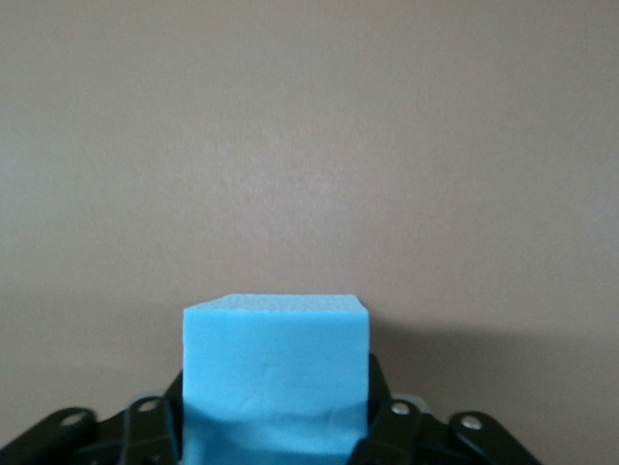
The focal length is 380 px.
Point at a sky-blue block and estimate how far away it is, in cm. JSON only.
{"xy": [276, 363], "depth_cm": 11.4}
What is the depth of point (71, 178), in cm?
19.3
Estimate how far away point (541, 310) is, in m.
0.168
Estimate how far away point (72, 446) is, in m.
0.098
